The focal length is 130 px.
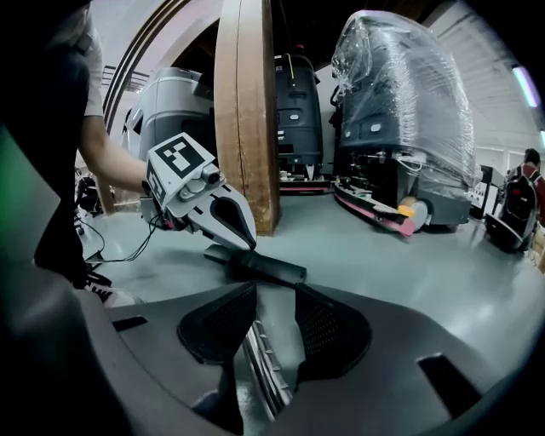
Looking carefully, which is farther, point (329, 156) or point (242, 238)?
point (329, 156)

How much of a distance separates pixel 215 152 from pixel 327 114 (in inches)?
58.46

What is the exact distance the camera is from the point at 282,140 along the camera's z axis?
0.801 metres

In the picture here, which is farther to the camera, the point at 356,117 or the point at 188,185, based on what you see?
the point at 356,117

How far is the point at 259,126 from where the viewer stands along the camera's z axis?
0.284 m

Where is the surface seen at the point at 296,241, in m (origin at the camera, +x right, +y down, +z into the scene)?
(0.071, 0.069, 0.389)

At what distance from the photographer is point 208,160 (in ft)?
0.556

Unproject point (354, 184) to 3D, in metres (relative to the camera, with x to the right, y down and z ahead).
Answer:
(0.441, -0.189, 0.622)

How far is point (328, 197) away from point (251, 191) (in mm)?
654

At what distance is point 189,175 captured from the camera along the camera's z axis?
14.4cm

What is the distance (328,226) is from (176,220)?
461 millimetres

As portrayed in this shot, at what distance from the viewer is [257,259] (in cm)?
26.1

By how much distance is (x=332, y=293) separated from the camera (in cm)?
6.8

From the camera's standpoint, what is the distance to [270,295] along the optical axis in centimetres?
22.6

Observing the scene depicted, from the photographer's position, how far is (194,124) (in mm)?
395

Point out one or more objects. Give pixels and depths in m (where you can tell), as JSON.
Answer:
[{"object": "ribbed wand", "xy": [266, 365]}, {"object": "nozzle", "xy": [261, 266], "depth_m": 0.251}]

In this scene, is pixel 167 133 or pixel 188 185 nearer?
pixel 188 185

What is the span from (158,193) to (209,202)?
0.234 feet
